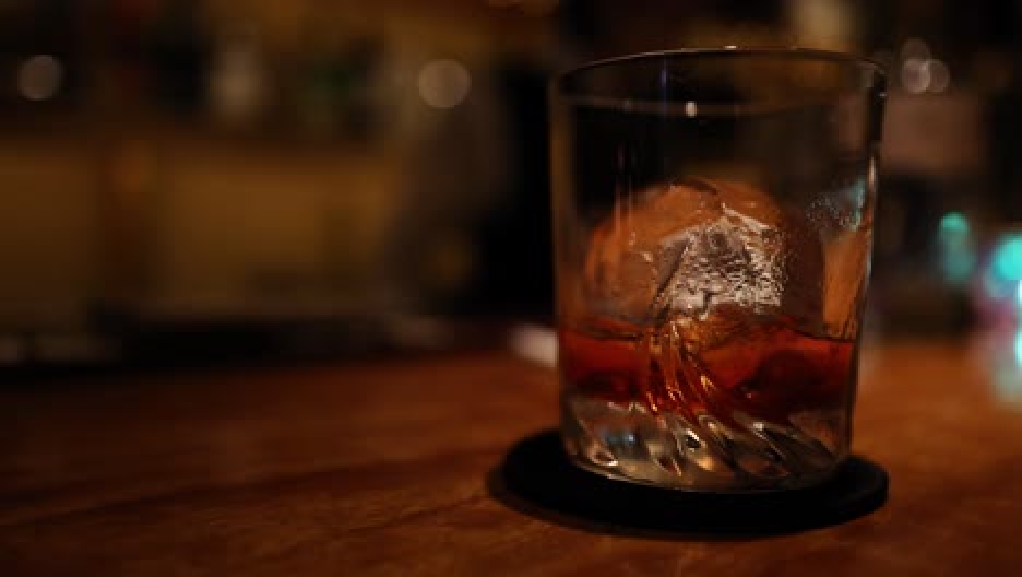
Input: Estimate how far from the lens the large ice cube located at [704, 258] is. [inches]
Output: 14.0 inches
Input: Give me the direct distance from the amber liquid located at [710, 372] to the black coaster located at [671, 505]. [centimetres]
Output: 3.9 centimetres
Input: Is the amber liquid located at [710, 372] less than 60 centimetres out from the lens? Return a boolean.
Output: True
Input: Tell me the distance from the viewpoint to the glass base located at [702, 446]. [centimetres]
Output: 34.9 centimetres
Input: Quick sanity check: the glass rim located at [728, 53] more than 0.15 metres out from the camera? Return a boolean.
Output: True
